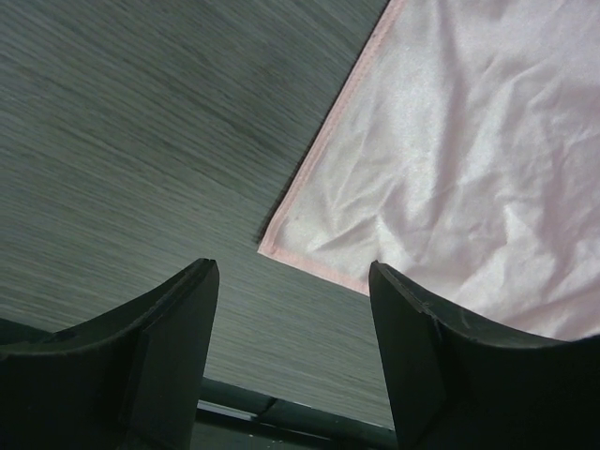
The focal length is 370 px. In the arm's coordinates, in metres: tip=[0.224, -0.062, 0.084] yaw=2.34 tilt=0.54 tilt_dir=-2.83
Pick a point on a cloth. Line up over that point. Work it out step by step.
Cloth: pixel (451, 168)
Spot straight below the gripper: (261, 211)
Offset right in the picture: about 0.121 m
Offset up in the picture: about 0.020 m
Picture right, in the arm's axes = (cos(yaw), sin(yaw)) = (cos(2.34), sin(2.34)) = (-0.696, 0.718)
Picture up, in the arm's axes = (-sin(yaw), cos(yaw)) = (-0.718, -0.696)
Move = offset right * picture right + offset up * picture up = 0.121 * (-0.696, 0.718) + 0.020 * (-0.718, -0.696) = (-0.099, 0.073) m
Target = tip + move = (0.224, -0.062) + (-0.099, 0.073) = (0.125, 0.011) m
Length of the move = sqrt((-0.099)^2 + 0.073^2) = 0.123 m
Lined up already (within 0.02 m)? 0.123 >= 0.02, so no
